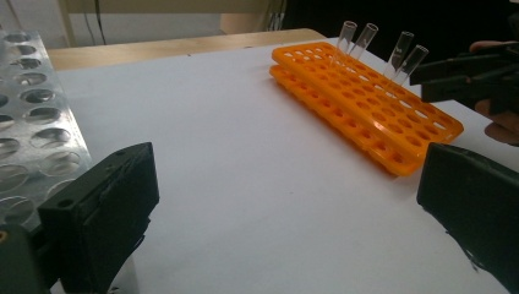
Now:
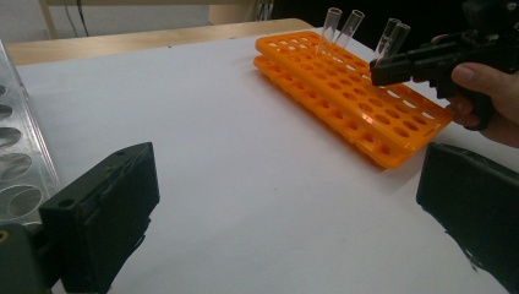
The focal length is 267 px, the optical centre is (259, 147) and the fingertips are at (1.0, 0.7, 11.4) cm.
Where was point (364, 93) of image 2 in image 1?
[377, 103]
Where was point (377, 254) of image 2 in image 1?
[389, 257]
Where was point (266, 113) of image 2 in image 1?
[281, 120]
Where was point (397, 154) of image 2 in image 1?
[409, 163]
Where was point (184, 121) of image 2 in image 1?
[203, 127]
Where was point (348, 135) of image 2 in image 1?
[361, 143]
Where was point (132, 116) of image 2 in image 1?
[155, 121]
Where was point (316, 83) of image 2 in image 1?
[330, 93]
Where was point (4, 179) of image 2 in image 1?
[57, 174]
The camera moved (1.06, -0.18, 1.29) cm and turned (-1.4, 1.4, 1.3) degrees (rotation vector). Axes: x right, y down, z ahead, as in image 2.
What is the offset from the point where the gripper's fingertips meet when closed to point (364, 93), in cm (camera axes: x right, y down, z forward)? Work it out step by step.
In image 1: (377, 103)
Lens distortion: small
With the camera's turn undone = (377, 103) rotated by (1.4, -1.4, -1.3) degrees = (369, 94)
Shift in x = 369 - 364 = 5 px, too small to triangulate
Depth ≈ 31.7 cm
Right of the camera = (x - centre x) * depth / focal length = (364 - 259) * 31.7 / 267 = 12.5 cm
Down from the camera = (y - centre y) * depth / focal length = (93 - 147) * 31.7 / 267 = -6.4 cm
Offset = (right, down, depth) - fingertips = (12.5, -6.4, 31.7) - (1.0, 0.7, 11.4) = (11.5, -7.1, 20.3) cm
Is that point where the fingertips would close? no
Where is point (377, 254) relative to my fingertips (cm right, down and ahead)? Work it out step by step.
In image 1: (389, 257)
Lens distortion: small
With the camera's turn undone = (389, 257) rotated by (1.4, -1.4, -1.3) degrees = (382, 245)
Shift in y = 245 - 254 = -9 px, too small to triangulate
Depth ≈ 21.9 cm
Right of the camera ≈ 9.8 cm
Down from the camera ≈ 8.9 cm
Offset = (right, down, depth) - fingertips = (9.8, 8.9, 21.9) - (1.0, 0.7, 11.4) = (8.8, 8.2, 10.5) cm
Is that point where the fingertips would close? no
